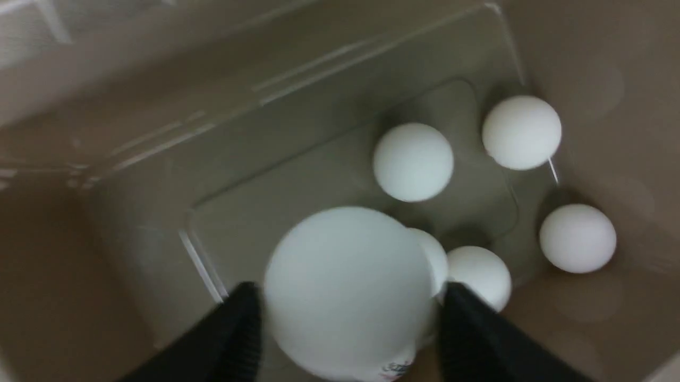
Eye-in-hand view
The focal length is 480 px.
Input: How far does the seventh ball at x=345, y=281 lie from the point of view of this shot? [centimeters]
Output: 10.3 cm
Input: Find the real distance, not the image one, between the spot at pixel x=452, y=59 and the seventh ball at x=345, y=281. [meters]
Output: 0.200 m
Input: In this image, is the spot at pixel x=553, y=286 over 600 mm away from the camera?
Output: no
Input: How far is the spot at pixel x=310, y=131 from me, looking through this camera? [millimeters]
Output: 238 mm
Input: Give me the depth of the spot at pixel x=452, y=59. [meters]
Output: 0.268 m
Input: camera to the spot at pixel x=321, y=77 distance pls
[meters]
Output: 0.238 m
